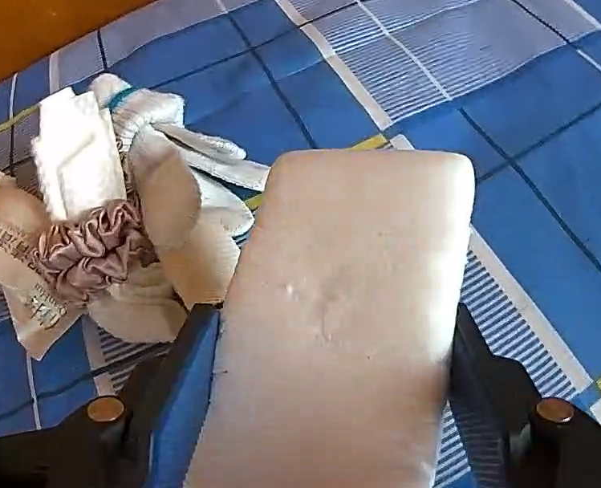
The real-world distance between the pink scrunchie at pixel column 94, row 251 and the blue underside at pixel column 339, row 343 is approximately 116 mm.
The white packet at pixel column 6, row 247 lies at roughly 196 mm from the camera.
Out of the surface at column 495, row 211 and the blue underside at pixel column 339, row 343, closest to the camera is the blue underside at pixel column 339, row 343.
Along the camera's viewing axis, the pink scrunchie at pixel column 94, row 251 is 179 mm out.
